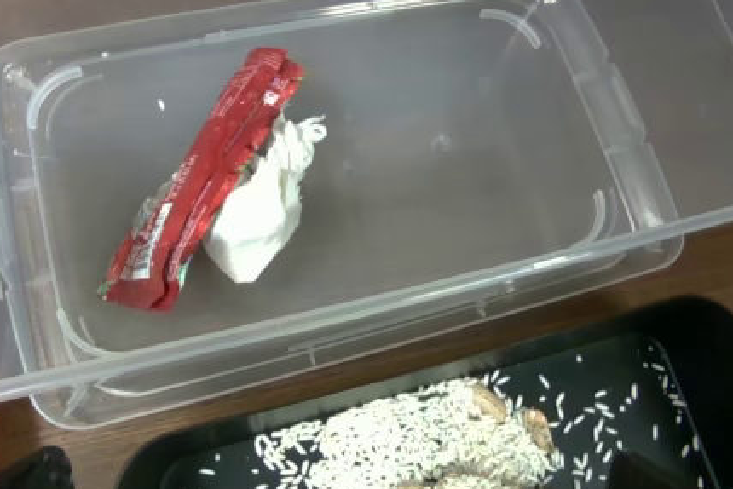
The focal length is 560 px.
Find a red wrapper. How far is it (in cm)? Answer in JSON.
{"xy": [144, 280], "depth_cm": 20.9}
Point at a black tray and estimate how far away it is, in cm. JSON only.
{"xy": [677, 343], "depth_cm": 26.2}
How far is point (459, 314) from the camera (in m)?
0.26
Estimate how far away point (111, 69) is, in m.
0.27
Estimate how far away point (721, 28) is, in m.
0.22
